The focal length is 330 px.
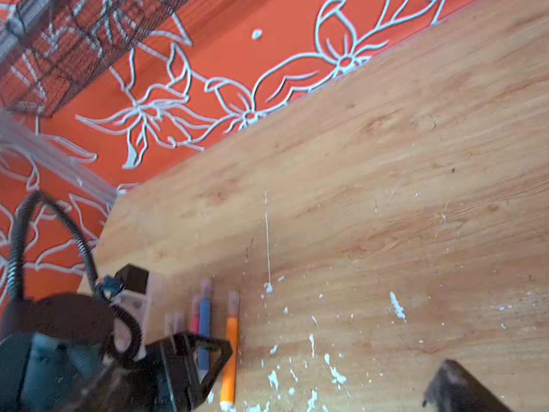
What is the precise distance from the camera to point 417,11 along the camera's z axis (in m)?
0.546

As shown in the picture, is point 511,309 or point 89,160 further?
point 89,160

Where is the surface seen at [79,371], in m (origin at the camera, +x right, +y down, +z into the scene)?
(-0.130, 0.102, 0.229)

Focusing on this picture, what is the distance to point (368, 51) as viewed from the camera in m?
0.604

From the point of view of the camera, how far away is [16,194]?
2.584ft

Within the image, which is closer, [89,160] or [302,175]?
[302,175]

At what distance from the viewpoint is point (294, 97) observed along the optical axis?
692 mm

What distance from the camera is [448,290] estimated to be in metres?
0.325

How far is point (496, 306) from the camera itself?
11.64 inches

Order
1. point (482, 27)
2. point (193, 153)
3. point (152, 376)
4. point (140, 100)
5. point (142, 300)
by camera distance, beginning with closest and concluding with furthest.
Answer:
1. point (152, 376)
2. point (142, 300)
3. point (482, 27)
4. point (140, 100)
5. point (193, 153)

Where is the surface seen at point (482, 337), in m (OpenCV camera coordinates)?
(0.180, 0.106, 0.291)

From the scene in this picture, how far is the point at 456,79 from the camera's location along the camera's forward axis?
446 mm

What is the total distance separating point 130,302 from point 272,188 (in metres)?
0.281

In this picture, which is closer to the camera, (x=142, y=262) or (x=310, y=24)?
(x=310, y=24)

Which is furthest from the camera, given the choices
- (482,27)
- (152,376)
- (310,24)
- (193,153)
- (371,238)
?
(193,153)

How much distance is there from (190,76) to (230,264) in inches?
14.96

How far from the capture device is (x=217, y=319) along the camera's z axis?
488mm

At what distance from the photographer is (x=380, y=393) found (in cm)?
31.8

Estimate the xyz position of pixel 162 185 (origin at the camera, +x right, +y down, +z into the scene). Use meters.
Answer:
(-0.275, -0.050, 0.821)

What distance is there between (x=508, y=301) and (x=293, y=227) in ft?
0.888

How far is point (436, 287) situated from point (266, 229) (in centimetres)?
26.0

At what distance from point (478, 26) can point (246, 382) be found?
554mm

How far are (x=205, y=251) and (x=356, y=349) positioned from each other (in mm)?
319
